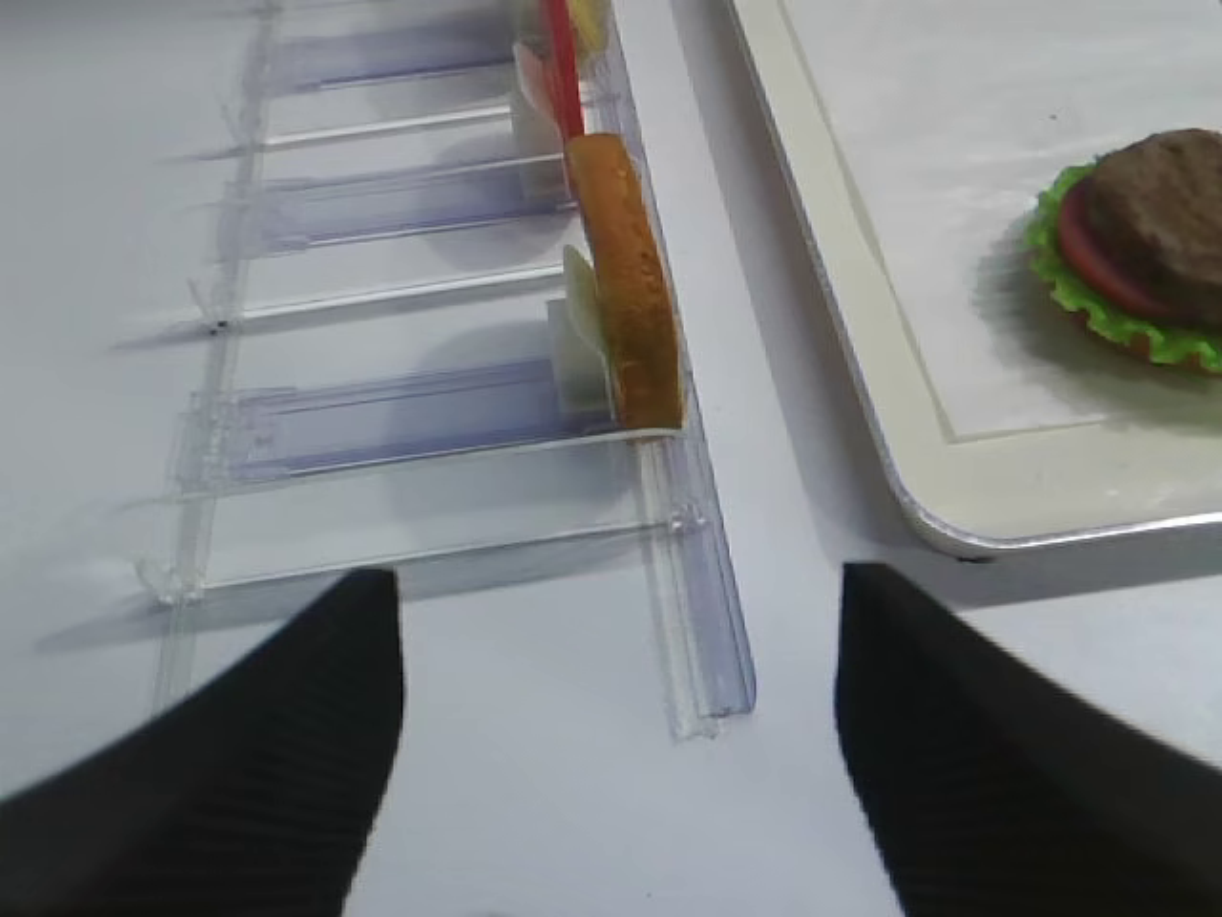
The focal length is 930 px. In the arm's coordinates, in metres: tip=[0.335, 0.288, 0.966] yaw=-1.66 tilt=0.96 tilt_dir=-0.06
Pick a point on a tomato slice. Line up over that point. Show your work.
Tomato slice: pixel (1089, 258)
Going straight down, the gripper lands at: (640, 848)
Error right in the picture ≈ 0.160 m
Error up in the picture ≈ 0.178 m
Picture right, in the arm's axes = (cos(yaw), sin(yaw)) = (cos(-1.66), sin(-1.66)) = (-0.089, -0.996)
Picture up, in the arm's axes = (-sin(yaw), cos(yaw)) = (0.996, -0.089)
Move = error right × picture right + error up × picture up = 0.160 × (-0.089, -0.996) + 0.178 × (0.996, -0.089) = (0.163, -0.175) m
New position = tip + move = (0.335, 0.288) + (0.163, -0.175) = (0.498, 0.113) m
Distance to move = √(0.163² + (-0.175)²) = 0.239 m
Lined up before moving (within 0.02 m)? 0.239 ≥ 0.02, so no
